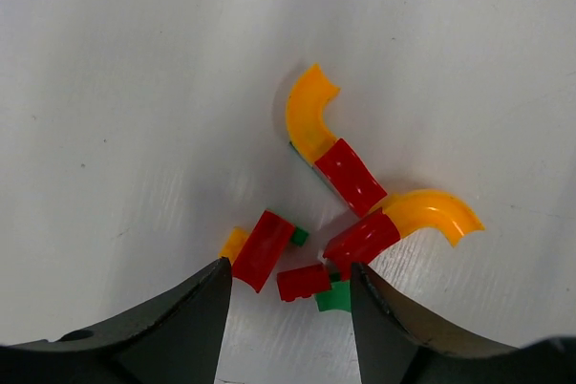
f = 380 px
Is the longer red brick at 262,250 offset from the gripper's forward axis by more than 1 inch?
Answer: No.
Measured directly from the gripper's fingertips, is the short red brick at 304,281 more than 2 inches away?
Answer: No.
